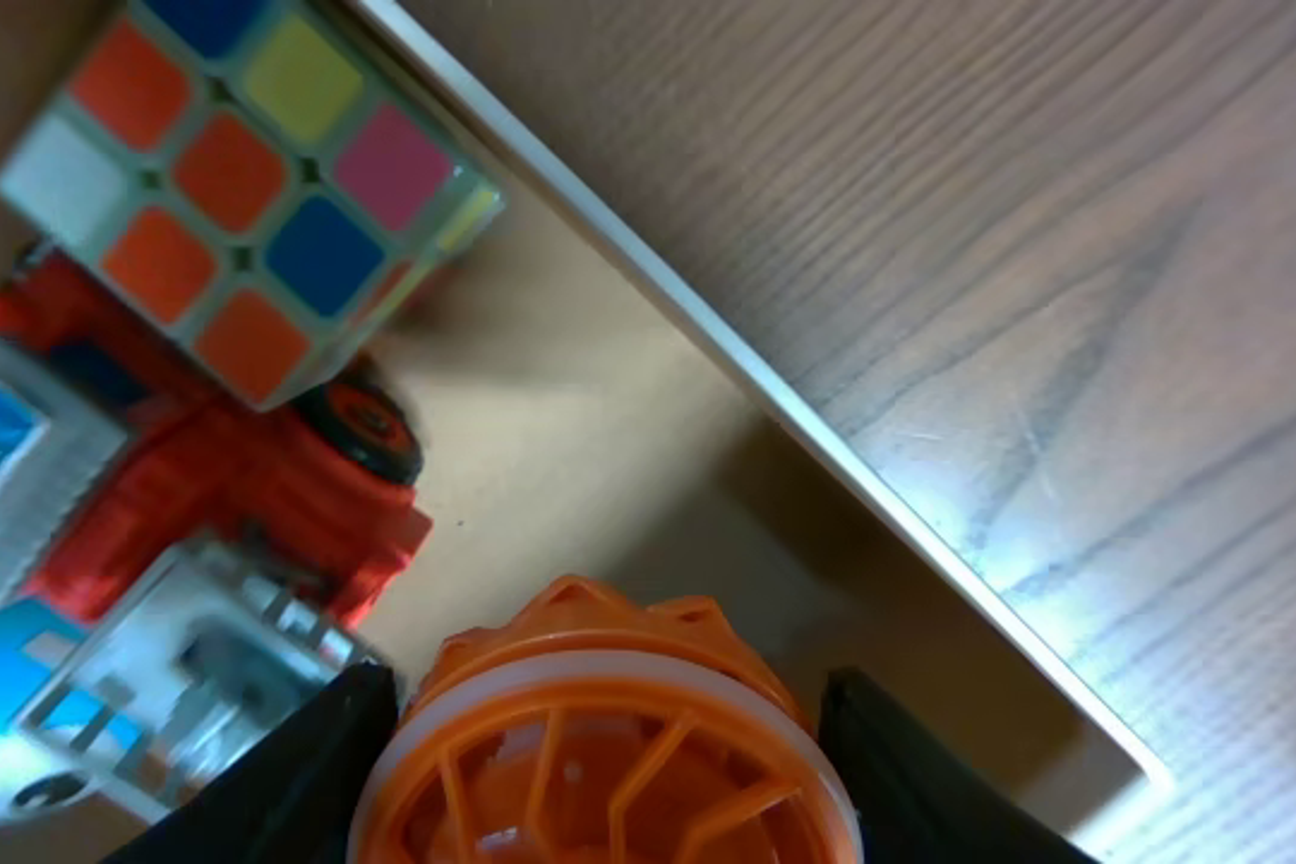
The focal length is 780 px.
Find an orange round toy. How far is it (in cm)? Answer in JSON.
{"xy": [601, 742], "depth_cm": 7.3}
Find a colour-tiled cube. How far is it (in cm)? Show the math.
Position in the image: (234, 169)
Opposite edges: (138, 309), (361, 51)
Apparent size = √((361 − 138)² + (309 − 51)²) = 341 px
Actual size ≈ 5.5 cm
Depth = focal length × actual size ÷ apparent size = 780 × 5.5 ÷ 341 = 12.6 cm
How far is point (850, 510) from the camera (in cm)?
19.6
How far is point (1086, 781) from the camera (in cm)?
21.6
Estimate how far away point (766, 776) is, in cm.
7.2
